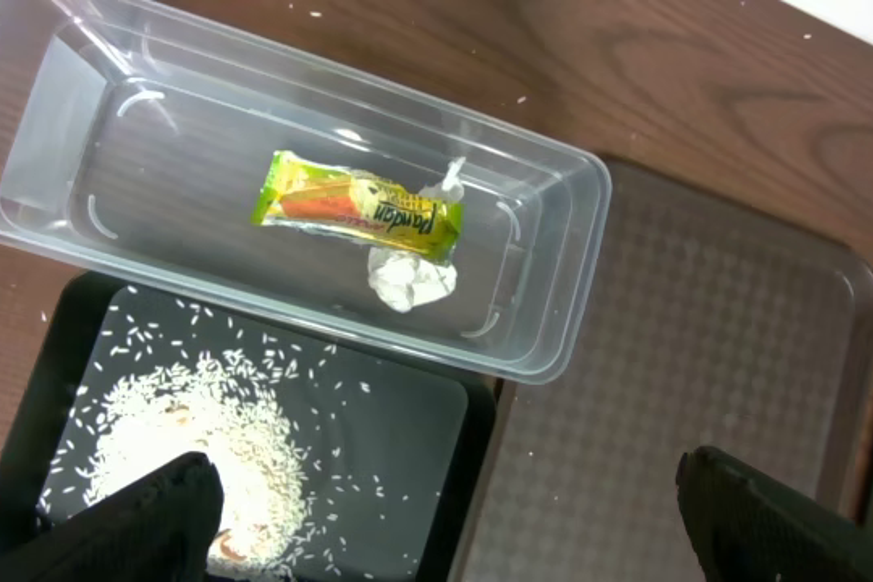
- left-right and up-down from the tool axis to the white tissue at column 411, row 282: 2.2 centimeters to the left, 7.3 centimeters down
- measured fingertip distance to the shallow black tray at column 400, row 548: 31.0 centimeters
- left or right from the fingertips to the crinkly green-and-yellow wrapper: left
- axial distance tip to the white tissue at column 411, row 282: 24.1 centimeters
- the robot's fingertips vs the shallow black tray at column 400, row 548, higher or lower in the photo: higher
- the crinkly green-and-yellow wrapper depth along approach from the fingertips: 25.7 centimeters
